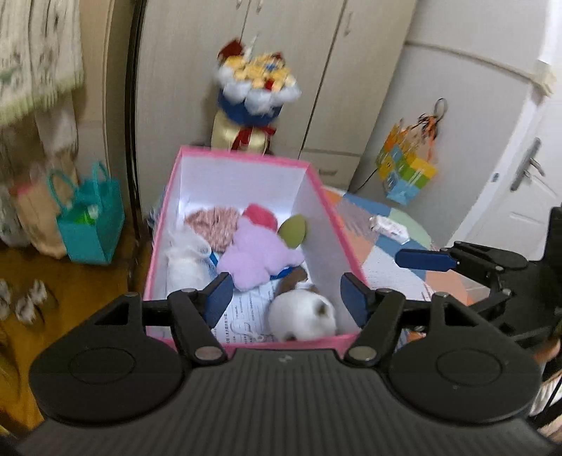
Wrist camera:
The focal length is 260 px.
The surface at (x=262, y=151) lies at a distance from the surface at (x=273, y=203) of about 18.0 in.
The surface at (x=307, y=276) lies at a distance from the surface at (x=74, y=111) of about 44.1 in.
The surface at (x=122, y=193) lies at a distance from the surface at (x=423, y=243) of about 48.2 in.
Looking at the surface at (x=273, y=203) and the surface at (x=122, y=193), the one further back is the surface at (x=122, y=193).
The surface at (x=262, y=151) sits 33.7 in from the camera.
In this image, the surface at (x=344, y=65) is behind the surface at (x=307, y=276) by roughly 21.7 in.
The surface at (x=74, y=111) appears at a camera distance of 30.0 in.
